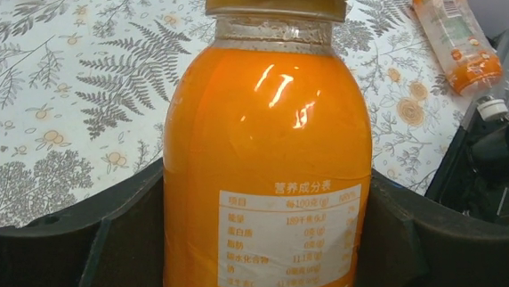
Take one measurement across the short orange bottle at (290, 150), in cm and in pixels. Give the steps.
True size ≈ 5.6 cm
Edge pixels: (164, 150), (371, 150)
Size in the image = 371 - 164 = 207 px
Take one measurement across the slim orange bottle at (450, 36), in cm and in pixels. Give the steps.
True size ≈ 6.9 cm
Edge pixels: (432, 46), (478, 23)
Size in the image = √((478 - 432)² + (46 - 23)²) = 51 px
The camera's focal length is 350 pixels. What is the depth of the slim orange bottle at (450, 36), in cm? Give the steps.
Depth = focal length × true size / size in the image = 350 × 6.9 / 51 = 47.4 cm
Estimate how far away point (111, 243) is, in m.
0.07
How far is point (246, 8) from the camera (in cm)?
8.5
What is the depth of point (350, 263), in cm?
9.6
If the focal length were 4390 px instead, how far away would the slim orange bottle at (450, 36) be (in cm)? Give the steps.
Depth = focal length × true size / size in the image = 4390 × 6.9 / 51 = 593.9 cm
